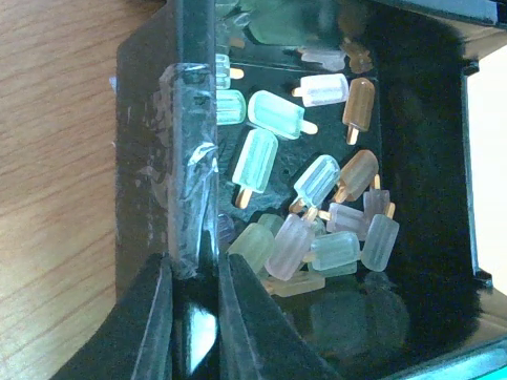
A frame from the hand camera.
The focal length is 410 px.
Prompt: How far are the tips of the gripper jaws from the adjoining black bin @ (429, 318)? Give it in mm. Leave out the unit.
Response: 111

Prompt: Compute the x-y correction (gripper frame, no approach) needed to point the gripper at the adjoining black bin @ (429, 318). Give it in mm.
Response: right by 88, down by 57

